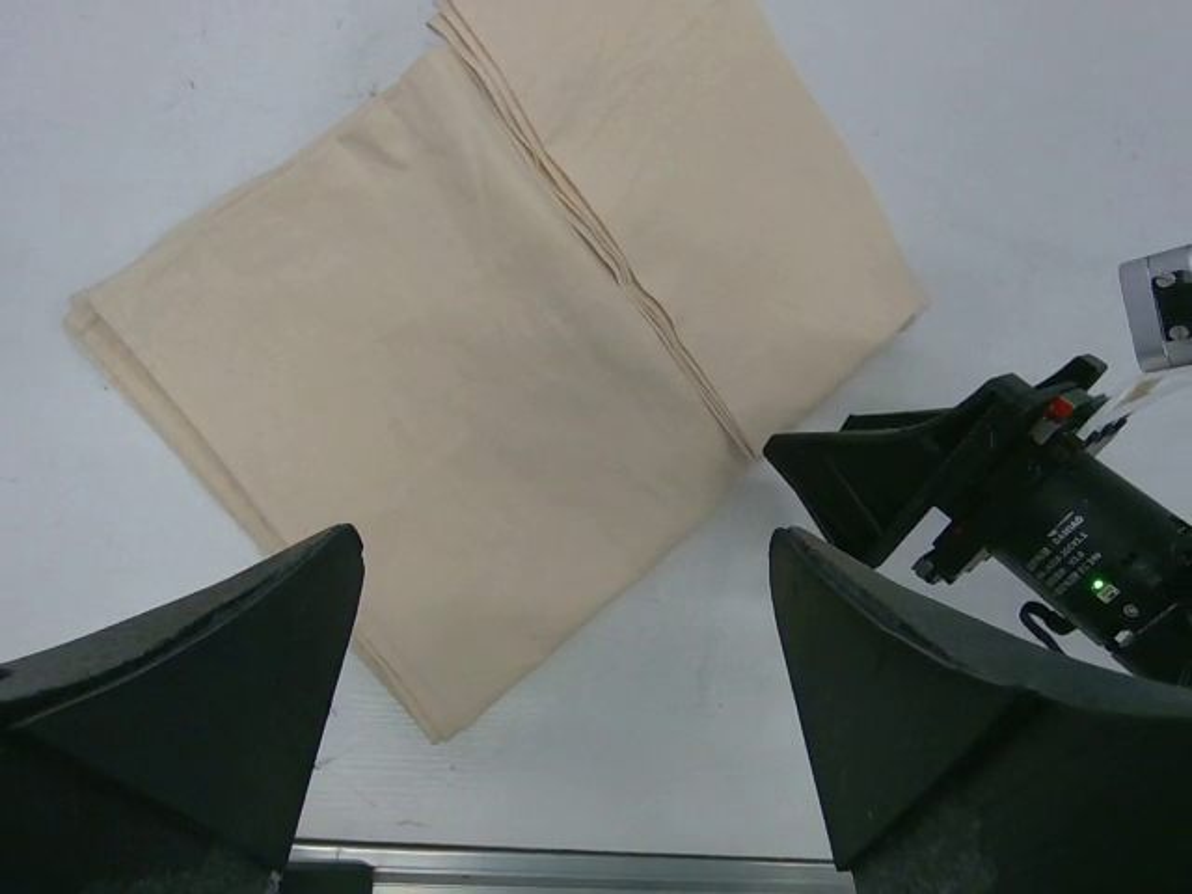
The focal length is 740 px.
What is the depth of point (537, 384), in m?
0.427
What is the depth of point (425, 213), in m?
0.416
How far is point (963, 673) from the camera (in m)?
0.075
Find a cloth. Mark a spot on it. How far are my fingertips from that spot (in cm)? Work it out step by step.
Where the fingertips would meet: at (567, 540), depth ≈ 14.9 cm
Cloth: at (503, 330), depth ≈ 42.5 cm
Forward = object depth - fingertip depth = 42.5 - 14.9 = 27.6 cm
Right of the fingertips ≈ -4.6 cm
Down from the fingertips ≈ -9.0 cm
Total distance = sqrt(forward^2 + right^2 + down^2) = sqrt(27.6^2 + (-4.6)^2 + (-9.0)^2) = 29.4 cm
